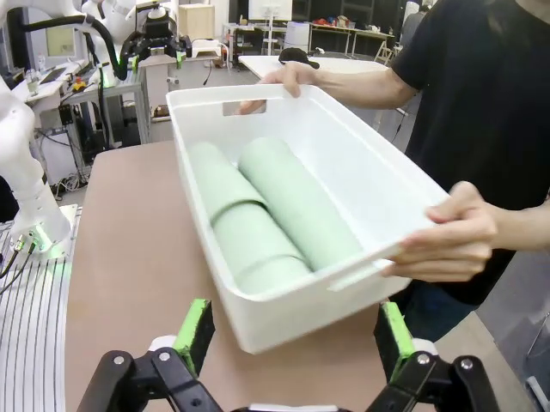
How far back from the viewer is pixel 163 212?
70.5 centimetres

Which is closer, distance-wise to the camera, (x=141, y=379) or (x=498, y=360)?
(x=141, y=379)

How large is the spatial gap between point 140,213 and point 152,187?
10.3 cm

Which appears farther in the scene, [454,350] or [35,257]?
[454,350]

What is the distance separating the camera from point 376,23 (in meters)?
5.10

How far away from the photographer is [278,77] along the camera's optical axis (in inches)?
21.30

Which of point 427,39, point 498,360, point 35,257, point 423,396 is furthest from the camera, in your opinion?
point 498,360

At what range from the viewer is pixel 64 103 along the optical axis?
1769 millimetres

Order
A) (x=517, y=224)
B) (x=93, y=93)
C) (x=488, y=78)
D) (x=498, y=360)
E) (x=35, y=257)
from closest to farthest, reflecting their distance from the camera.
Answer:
(x=517, y=224) → (x=488, y=78) → (x=35, y=257) → (x=498, y=360) → (x=93, y=93)

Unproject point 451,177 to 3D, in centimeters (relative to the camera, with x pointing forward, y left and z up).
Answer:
(47.9, -31.2, 7.0)

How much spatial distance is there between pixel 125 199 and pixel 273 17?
4.95m

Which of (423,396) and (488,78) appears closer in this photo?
(423,396)

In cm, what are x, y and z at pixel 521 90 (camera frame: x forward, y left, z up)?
(30.9, -34.8, 17.9)

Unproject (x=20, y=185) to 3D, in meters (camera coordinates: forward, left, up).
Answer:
(0.609, 0.666, 0.082)

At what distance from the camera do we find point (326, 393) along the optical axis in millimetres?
418

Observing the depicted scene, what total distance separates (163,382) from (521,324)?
2.31m

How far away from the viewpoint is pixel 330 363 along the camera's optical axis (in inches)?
18.02

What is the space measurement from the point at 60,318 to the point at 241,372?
1.650 ft

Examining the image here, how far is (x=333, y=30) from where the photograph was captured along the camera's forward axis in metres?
5.22

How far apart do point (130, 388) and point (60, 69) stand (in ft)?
10.58

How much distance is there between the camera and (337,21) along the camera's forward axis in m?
5.05

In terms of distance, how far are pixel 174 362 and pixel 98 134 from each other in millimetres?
2903

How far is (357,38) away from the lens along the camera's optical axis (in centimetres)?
533.9
